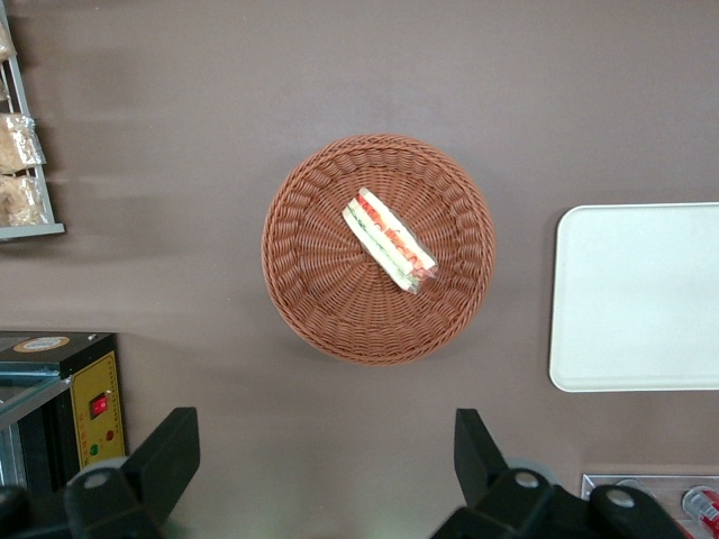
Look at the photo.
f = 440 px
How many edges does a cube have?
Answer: A cube has twelve edges.
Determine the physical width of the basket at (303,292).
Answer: 0.290 m
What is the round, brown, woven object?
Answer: It is a wicker basket.
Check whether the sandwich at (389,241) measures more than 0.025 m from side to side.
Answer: Yes
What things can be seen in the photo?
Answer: There is a wrapped sandwich, a woven basket, a white tray, a black and yellow machine, a rack with wrapped items, a clear container with cans, and black gripper fingers.
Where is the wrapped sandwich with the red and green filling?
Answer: It is in the round woven basket.
